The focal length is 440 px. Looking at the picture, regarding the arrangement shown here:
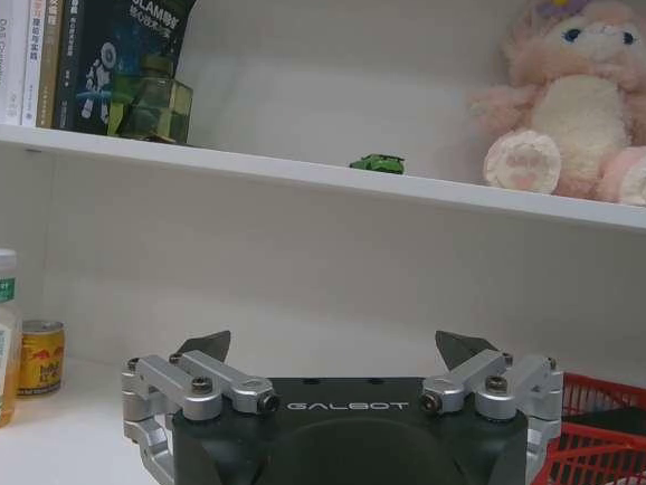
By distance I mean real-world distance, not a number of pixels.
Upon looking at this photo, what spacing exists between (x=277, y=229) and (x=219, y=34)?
0.999ft

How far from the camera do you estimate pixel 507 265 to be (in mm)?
635

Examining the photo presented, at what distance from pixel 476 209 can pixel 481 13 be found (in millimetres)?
305

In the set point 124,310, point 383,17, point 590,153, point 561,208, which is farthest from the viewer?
point 124,310

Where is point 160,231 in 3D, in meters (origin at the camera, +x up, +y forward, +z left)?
(0.017, 0.677, 0.254)

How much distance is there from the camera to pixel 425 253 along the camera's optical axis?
0.644 m

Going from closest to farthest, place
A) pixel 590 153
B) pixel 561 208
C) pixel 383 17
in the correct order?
pixel 561 208, pixel 590 153, pixel 383 17

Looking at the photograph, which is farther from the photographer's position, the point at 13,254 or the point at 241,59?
the point at 241,59

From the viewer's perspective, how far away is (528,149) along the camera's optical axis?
1.390 ft

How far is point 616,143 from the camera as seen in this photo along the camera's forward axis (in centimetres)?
47.3

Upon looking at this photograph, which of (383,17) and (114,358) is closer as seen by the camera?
(383,17)

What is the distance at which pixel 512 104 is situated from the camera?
0.517 meters

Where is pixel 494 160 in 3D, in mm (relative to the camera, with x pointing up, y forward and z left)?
(83, 446, -173)

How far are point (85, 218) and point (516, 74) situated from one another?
0.660m

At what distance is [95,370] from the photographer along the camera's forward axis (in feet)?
2.208

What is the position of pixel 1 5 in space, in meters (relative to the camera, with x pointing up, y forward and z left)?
(0.273, 0.488, 0.369)

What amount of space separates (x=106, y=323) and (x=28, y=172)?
258 mm

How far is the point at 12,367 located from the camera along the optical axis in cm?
49.6

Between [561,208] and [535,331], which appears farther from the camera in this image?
[535,331]

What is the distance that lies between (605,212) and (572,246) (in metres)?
0.256

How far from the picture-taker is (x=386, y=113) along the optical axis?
2.070ft

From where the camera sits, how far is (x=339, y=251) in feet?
2.149

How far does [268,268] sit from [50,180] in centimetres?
37.7
